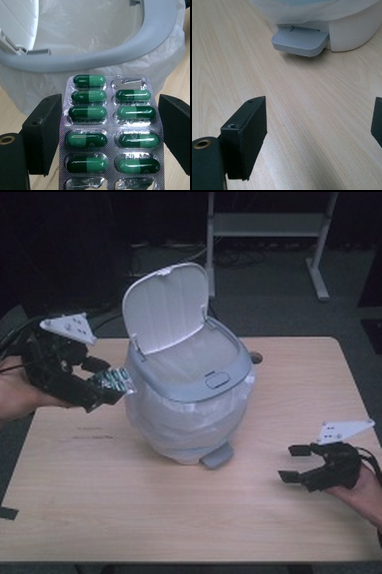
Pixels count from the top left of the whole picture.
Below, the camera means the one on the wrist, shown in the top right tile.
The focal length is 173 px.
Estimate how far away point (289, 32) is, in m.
0.22
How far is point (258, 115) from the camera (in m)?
0.08
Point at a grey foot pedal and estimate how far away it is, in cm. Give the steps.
Location: (301, 42)
Opposite edges: (273, 37), (325, 45)
Apparent size = √((325 - 273)² + (45 - 37)²) = 53 px
Real size ≈ 6.7 cm
Distance = focal length · real size / apparent size = 173 · 6.7 / 53 = 21.9 cm
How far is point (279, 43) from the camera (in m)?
0.21
